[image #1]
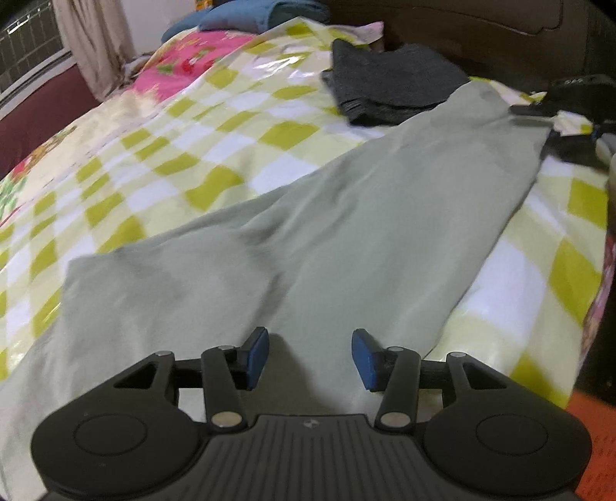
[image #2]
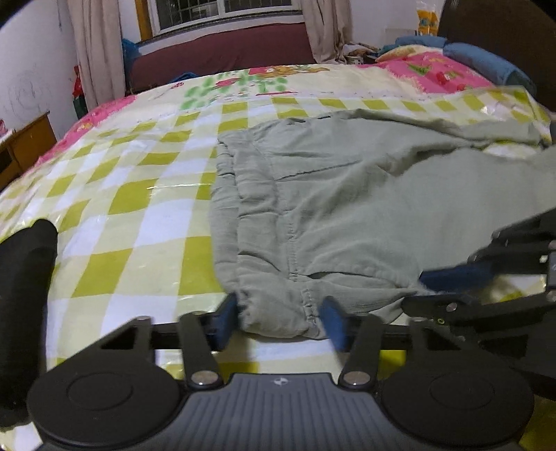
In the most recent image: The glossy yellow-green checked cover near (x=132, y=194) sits 10.5 inches from the camera.
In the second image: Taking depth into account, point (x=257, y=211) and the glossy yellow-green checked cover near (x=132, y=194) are 6.4 inches apart.
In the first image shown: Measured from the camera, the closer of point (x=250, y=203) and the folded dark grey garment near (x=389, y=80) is point (x=250, y=203).
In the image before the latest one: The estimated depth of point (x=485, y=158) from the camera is 8.2 inches.
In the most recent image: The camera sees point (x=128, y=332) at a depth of 3.2 inches.
